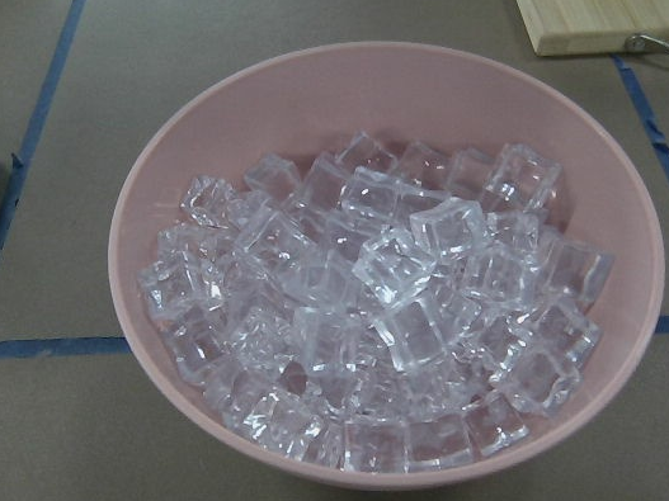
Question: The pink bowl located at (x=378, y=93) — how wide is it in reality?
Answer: Around 20 cm, I'd say.

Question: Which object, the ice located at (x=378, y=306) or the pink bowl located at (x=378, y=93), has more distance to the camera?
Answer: The pink bowl is further away.

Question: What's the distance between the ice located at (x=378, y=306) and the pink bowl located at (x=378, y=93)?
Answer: approx 11 cm

